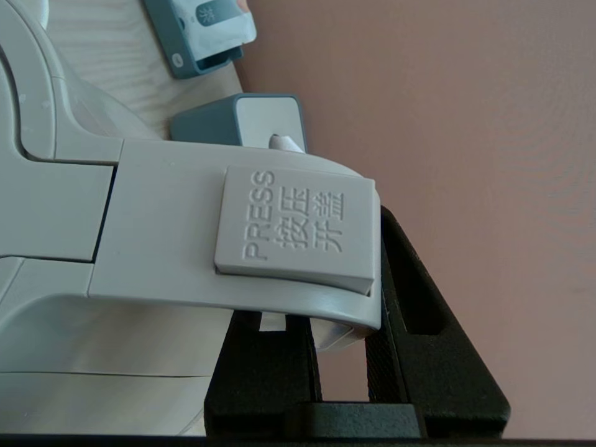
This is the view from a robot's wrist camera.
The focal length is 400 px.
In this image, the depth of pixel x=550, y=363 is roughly 53.3 centimeters.
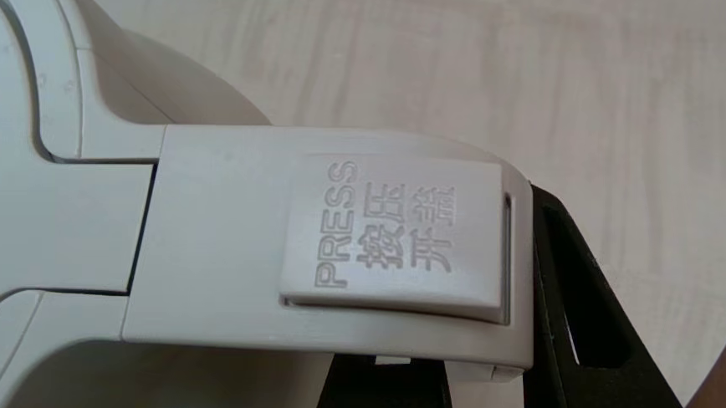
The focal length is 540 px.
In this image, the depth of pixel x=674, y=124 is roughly 23.5 centimeters.
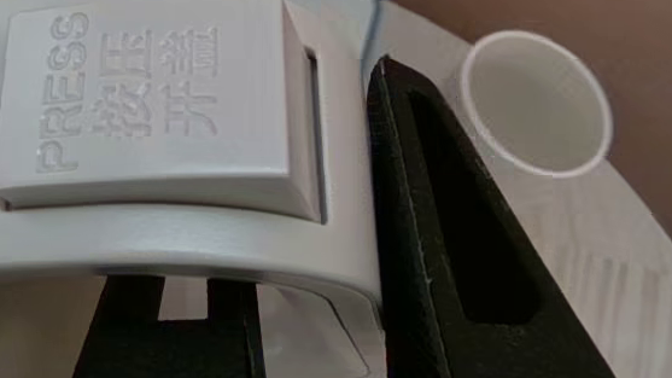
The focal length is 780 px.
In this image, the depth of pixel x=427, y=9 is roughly 52.1 centimeters.
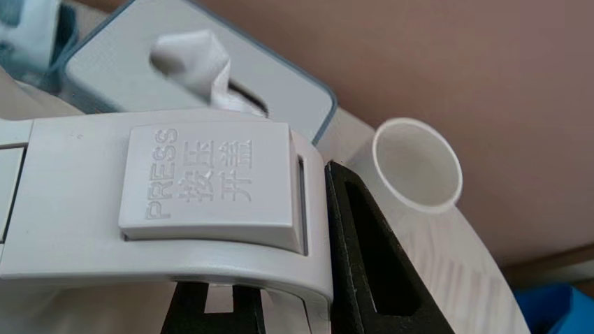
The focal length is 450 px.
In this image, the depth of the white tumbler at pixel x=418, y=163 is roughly 36.1 centimeters.
